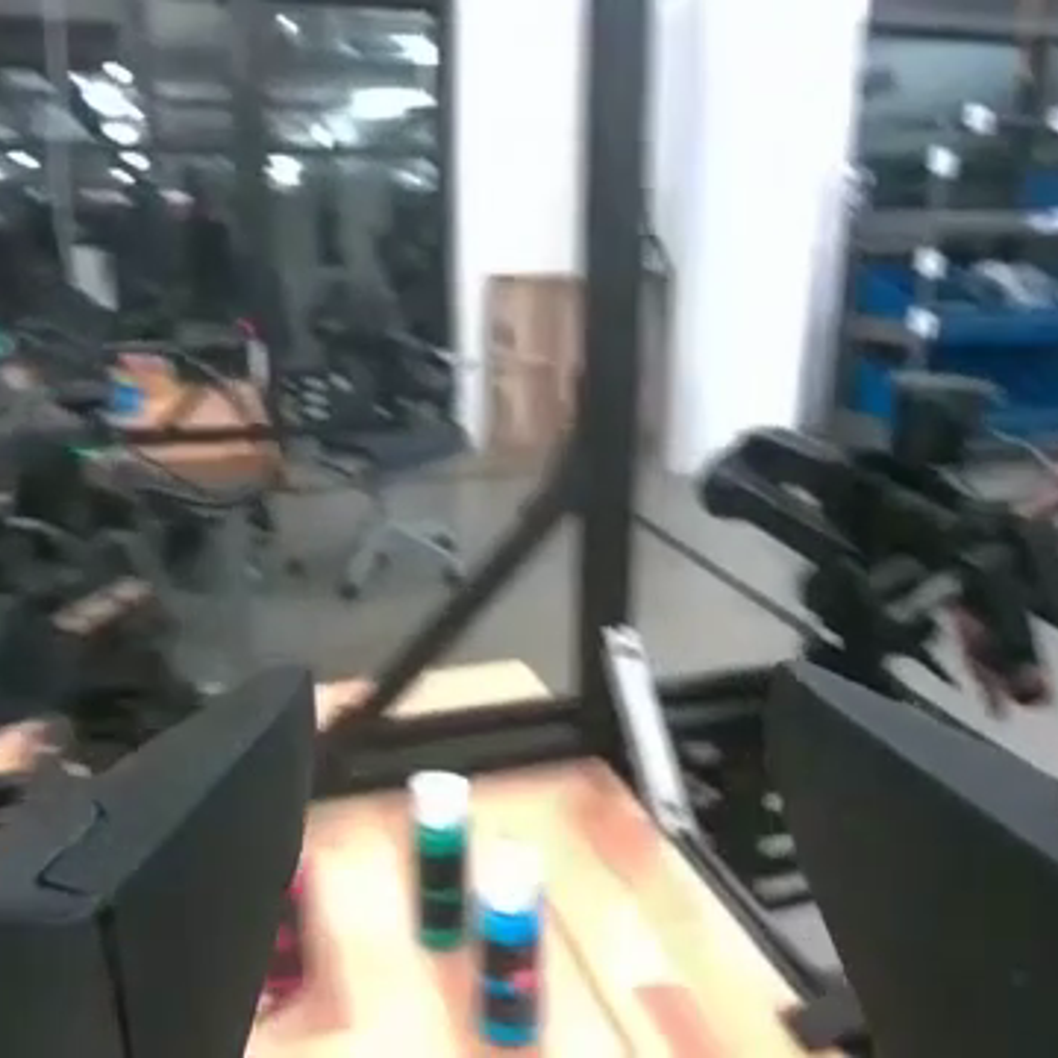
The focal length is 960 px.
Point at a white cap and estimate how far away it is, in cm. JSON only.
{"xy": [509, 877], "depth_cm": 45.7}
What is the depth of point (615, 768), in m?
0.73
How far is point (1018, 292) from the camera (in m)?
4.24
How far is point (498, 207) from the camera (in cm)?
450.3
